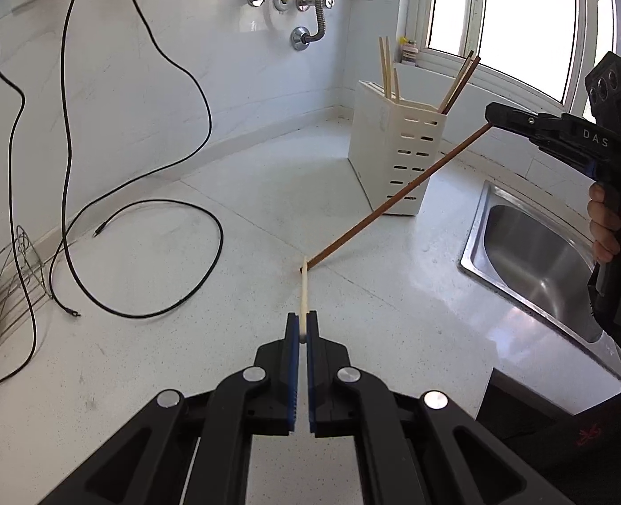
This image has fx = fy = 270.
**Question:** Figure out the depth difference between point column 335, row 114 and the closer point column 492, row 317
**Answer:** 49.3 centimeters.

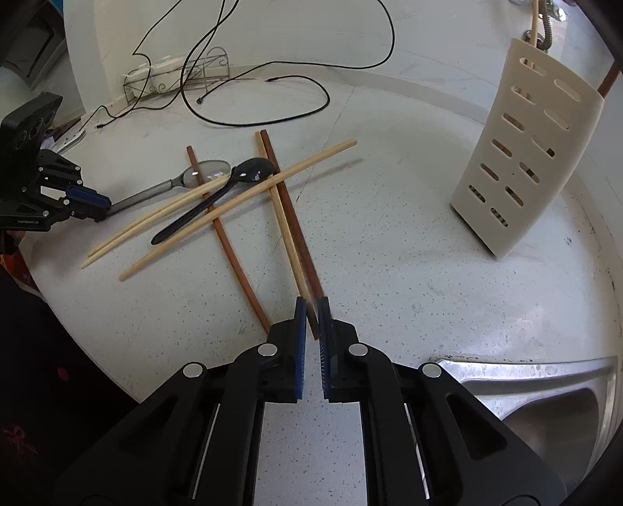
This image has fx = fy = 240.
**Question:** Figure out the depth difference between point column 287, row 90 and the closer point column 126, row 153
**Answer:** 10.6 centimeters.

